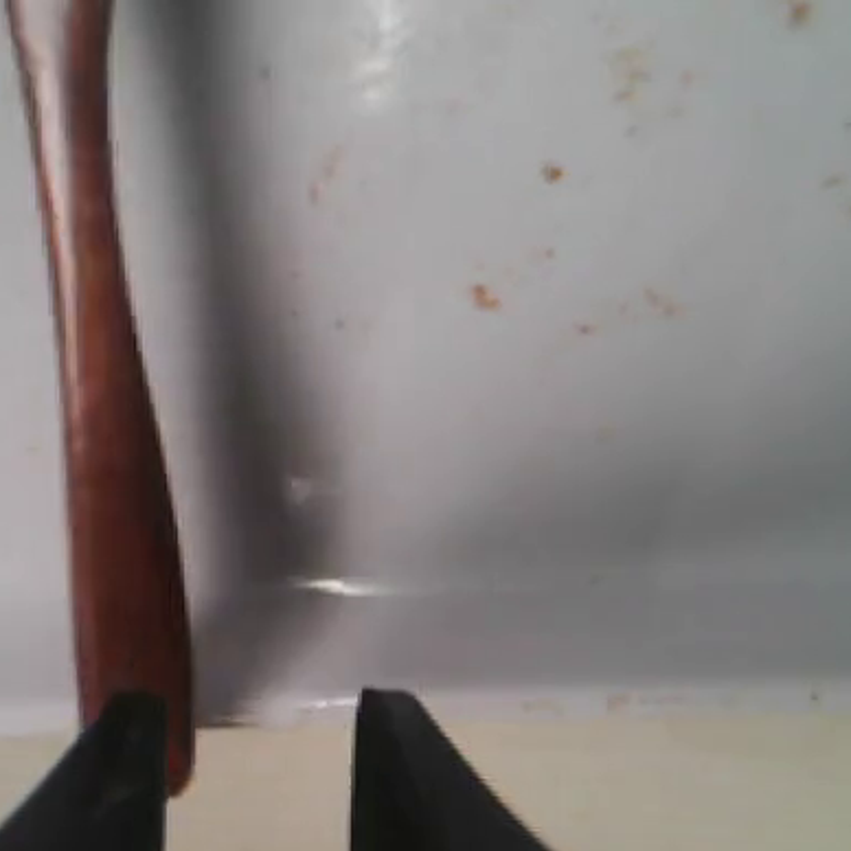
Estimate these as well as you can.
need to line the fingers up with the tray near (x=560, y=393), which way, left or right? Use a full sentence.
From the hand's current position, the tray near (x=560, y=393) is to the right.
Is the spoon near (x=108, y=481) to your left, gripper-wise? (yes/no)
Yes
